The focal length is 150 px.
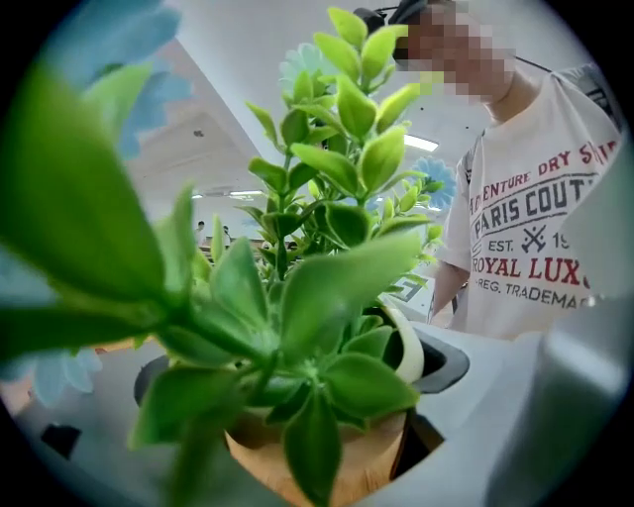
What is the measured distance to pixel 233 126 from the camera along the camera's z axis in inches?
37.01

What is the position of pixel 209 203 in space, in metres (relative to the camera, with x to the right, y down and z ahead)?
(-3.460, -1.695, 4.253)

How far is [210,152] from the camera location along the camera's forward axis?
2.608 m

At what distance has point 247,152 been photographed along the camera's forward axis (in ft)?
4.354

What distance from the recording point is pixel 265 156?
1523 mm

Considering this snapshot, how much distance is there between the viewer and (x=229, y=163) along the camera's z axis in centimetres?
310.7

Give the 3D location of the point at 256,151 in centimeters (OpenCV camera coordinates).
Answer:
(-60.2, -108.6, 132.9)

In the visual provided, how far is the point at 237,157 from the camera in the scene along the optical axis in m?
2.915

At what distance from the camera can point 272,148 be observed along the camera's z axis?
65.93 inches

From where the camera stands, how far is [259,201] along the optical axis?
15.583 feet

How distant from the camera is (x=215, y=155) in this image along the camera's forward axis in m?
2.763
